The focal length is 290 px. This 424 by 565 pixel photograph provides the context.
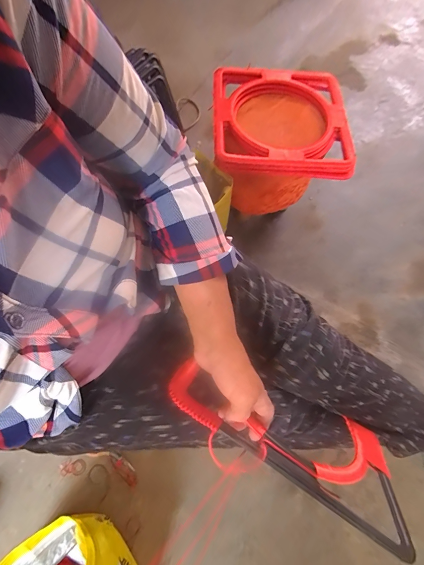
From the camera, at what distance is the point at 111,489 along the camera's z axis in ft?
2.006

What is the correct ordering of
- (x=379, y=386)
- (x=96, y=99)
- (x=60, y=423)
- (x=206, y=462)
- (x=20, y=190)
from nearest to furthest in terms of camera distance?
(x=20, y=190) → (x=96, y=99) → (x=60, y=423) → (x=379, y=386) → (x=206, y=462)

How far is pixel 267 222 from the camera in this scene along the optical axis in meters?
0.951

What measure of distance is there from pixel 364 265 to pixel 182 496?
78.1 cm

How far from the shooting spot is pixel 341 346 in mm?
451

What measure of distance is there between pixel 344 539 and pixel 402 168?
1108 millimetres

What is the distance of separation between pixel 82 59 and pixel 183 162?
5.32 inches

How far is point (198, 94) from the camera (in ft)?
3.838

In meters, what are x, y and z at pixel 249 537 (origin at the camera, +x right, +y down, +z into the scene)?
(0.075, 0.512, 0.584)

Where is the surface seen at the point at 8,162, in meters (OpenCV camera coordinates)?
(-0.131, -0.077, 0.187)

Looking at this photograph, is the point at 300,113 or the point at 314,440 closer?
the point at 314,440

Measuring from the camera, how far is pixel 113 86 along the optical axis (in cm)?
23.2

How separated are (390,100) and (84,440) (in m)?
1.576

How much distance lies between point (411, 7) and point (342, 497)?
2.705 metres

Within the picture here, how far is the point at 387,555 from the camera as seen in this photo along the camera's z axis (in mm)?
593

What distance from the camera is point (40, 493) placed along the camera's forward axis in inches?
23.98

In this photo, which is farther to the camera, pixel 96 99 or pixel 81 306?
pixel 81 306

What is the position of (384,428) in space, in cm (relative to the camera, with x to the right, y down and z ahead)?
(29.3, 24.7, 49.4)

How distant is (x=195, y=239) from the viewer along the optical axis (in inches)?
12.97

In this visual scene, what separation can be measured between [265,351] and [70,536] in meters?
0.432

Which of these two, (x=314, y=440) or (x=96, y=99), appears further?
(x=314, y=440)

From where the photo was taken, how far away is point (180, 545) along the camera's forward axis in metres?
0.584

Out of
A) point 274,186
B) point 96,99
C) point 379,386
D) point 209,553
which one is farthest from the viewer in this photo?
point 274,186
